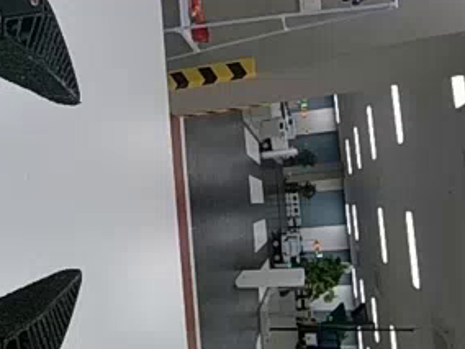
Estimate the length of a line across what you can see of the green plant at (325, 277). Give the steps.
Real span ≈ 92.2 cm
Edge pixels: (324, 259), (327, 299)
Span in pixels = sqrt((327 - 324)^2 + (299 - 259)^2) = 40 px
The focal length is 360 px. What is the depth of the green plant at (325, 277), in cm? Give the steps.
Distance from the camera = focal length * real span / span in pixels = 360 * 92.2 / 40 = 829.8 cm
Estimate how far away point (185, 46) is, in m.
2.235
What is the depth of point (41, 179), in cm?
33.3
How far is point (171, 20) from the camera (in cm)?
233.7
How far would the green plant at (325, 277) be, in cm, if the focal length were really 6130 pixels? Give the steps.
Distance from the camera = focal length * real span / span in pixels = 6130 * 92.2 / 40 = 14129.6 cm
